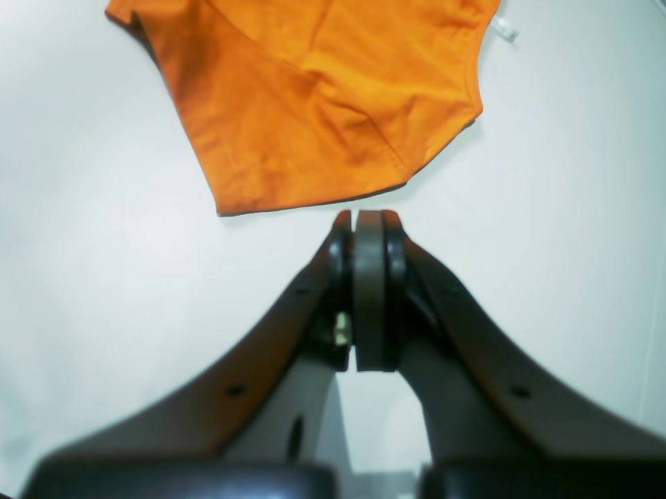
How much extra distance from the camera does the point at [509, 60] have compared with the point at [321, 216]? In millimeters, please. Leave out the unit. -> 89
How much extra distance from the camera does the point at [107, 27] have compared with the point at [5, 430]? In millimeters, please. Leave out the unit. -> 33
How much extra distance from the camera does the point at [547, 21] have compared with the point at [383, 159]? In millimeters, please. Leave out the unit. -> 102
is the point at [623, 256] further away than 100 mm from cam -> Yes
how far is the point at [321, 216] from the point at [509, 60] in real life
In millimeters, please. Leave out the unit. -> 236
I want to know how far the point at [5, 430] is from the point at [383, 159]. In millimeters, please. Leave out the unit. -> 226
Now find how far the point at [107, 27] is from the point at [547, 21]. In millimeters, please. Leave out the unit. -> 371
